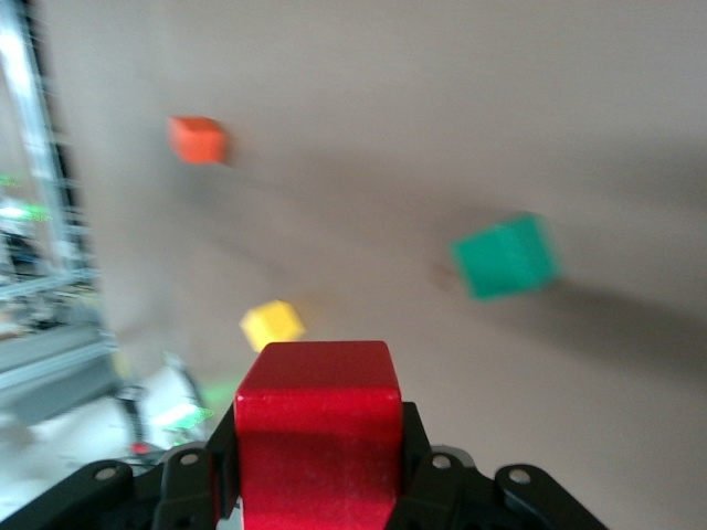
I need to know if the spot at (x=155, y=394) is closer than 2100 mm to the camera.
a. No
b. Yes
b. Yes
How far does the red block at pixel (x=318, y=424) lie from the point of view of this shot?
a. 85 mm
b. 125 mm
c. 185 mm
b. 125 mm
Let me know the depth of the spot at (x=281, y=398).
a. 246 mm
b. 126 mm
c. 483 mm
b. 126 mm
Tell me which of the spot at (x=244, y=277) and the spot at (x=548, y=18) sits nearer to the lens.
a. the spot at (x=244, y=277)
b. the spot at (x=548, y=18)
b. the spot at (x=548, y=18)
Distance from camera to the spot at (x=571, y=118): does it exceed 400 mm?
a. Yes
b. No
b. No
